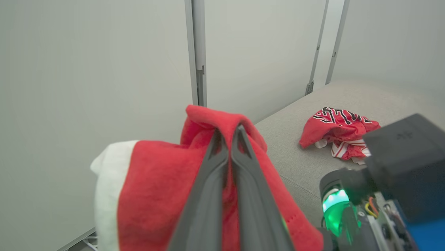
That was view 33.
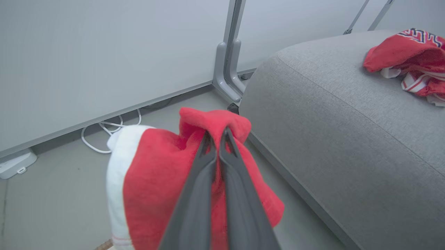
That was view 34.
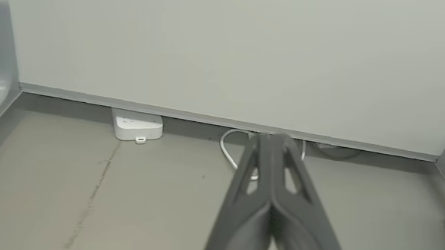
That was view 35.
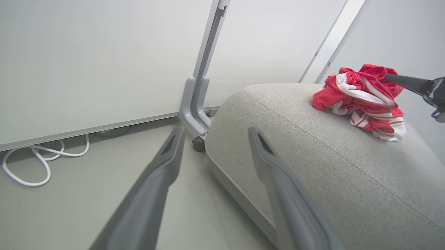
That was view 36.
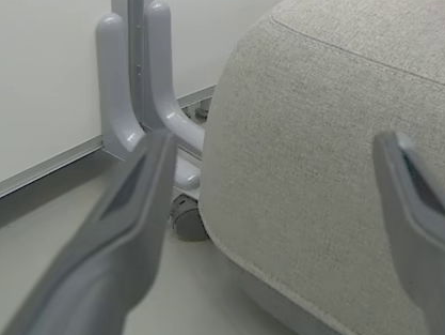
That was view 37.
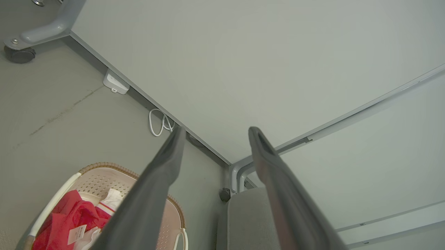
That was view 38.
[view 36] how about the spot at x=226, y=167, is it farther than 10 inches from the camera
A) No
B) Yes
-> B) Yes
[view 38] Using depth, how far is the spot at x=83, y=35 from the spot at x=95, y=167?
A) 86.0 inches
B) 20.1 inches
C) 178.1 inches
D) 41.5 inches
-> B) 20.1 inches
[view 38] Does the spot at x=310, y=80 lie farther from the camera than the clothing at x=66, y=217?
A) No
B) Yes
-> B) Yes
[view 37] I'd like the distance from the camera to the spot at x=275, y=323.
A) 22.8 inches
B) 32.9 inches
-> A) 22.8 inches
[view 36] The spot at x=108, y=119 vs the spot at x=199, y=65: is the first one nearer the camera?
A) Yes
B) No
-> A) Yes
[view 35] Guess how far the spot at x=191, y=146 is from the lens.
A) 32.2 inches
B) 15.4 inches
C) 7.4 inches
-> A) 32.2 inches
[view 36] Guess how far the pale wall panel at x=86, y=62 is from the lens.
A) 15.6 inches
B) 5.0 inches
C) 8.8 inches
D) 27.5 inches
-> A) 15.6 inches
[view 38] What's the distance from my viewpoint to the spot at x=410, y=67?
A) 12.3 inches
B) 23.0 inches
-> B) 23.0 inches
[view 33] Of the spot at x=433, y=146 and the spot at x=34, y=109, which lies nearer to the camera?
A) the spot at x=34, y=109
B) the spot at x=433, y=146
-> B) the spot at x=433, y=146
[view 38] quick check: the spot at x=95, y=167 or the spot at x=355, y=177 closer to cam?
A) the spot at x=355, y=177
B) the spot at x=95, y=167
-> B) the spot at x=95, y=167
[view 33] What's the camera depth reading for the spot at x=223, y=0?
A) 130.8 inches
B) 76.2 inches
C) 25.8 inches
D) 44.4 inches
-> C) 25.8 inches
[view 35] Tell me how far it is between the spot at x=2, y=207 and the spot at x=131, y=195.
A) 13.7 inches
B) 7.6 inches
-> B) 7.6 inches
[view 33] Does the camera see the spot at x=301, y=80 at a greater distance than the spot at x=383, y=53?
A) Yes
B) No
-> A) Yes
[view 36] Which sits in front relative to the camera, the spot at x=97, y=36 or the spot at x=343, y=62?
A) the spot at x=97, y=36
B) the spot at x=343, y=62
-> A) the spot at x=97, y=36
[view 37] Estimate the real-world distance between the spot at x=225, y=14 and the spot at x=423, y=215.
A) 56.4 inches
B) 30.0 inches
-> B) 30.0 inches
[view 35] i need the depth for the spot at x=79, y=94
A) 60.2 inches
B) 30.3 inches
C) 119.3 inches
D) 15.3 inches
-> B) 30.3 inches
